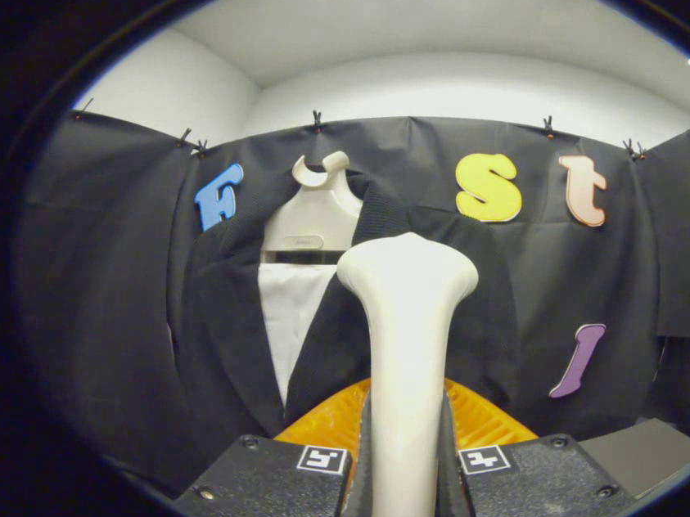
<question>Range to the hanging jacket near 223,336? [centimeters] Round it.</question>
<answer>25 cm</answer>
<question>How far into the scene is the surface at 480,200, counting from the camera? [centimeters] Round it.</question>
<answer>64 cm</answer>
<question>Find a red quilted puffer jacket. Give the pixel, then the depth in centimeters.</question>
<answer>I can't tell, because I don't see any red quilted puffer jacket.</answer>
